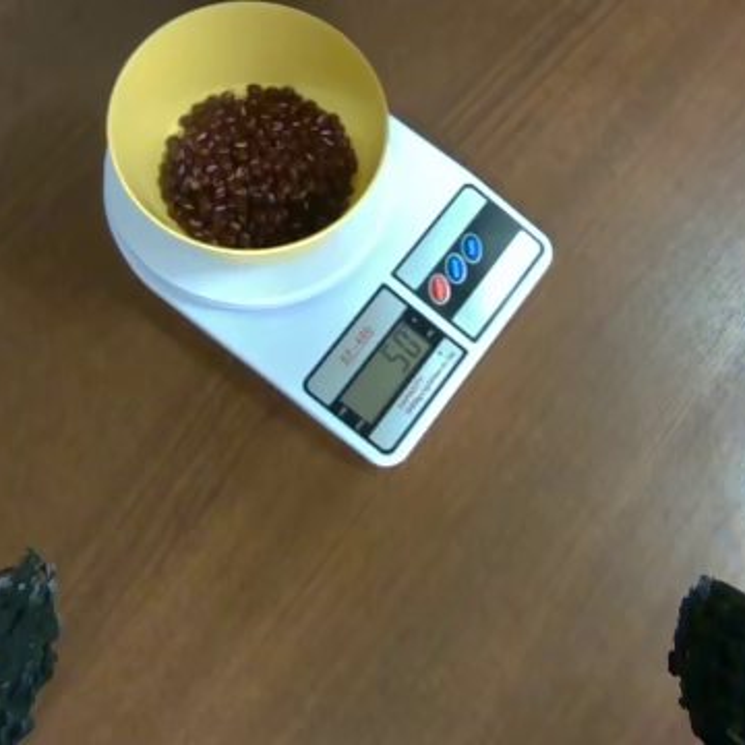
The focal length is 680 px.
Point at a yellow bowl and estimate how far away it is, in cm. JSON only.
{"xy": [232, 44], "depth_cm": 31.5}
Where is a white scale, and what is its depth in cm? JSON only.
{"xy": [365, 321], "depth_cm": 33.7}
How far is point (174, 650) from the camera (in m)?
0.317
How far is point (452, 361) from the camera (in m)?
0.342
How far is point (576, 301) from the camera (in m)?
0.372
